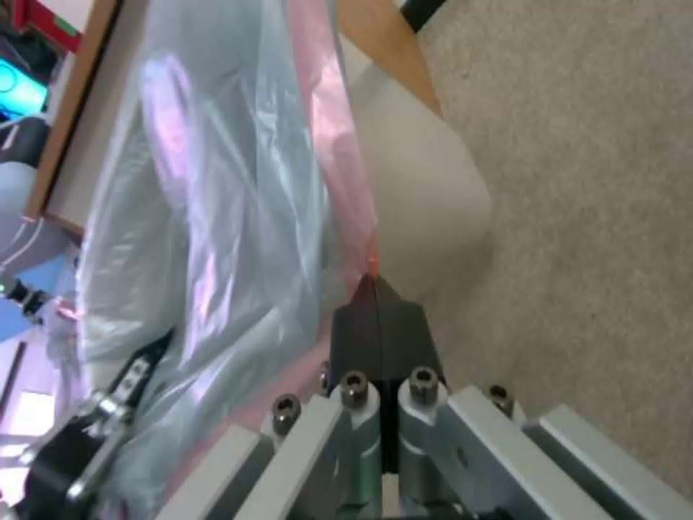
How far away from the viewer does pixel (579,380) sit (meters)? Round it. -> In this image, the depth of pixel (579,380) is roughly 0.38 meters.
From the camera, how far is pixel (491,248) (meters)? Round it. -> Pixel (491,248) has a depth from the camera of 0.48 meters.
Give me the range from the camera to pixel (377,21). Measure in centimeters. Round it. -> In this image, the depth of pixel (377,21) is roughly 54 centimeters.
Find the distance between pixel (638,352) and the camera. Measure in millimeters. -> Measured from the camera, pixel (638,352) is 348 millimeters away.
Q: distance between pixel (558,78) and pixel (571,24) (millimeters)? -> From pixel (558,78) to pixel (571,24) it is 65 millimeters.
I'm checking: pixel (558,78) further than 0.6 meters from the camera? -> No
